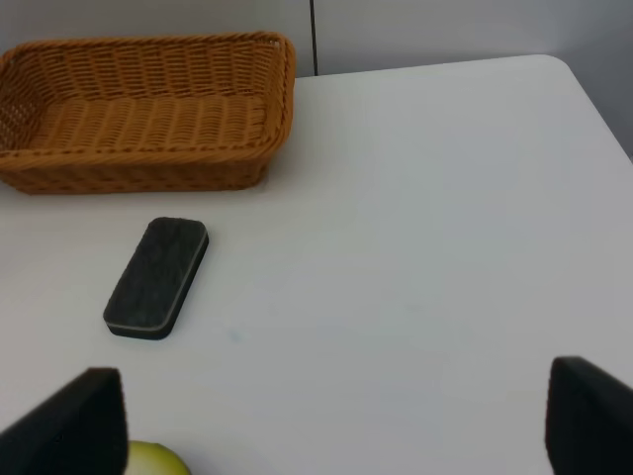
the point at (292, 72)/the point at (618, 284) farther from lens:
point at (292, 72)
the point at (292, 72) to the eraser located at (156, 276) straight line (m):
0.253
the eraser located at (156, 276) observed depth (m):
0.471
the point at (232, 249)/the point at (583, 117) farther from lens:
point at (583, 117)
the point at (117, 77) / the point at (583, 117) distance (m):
0.495
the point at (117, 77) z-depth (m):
0.670
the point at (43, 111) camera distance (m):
0.665
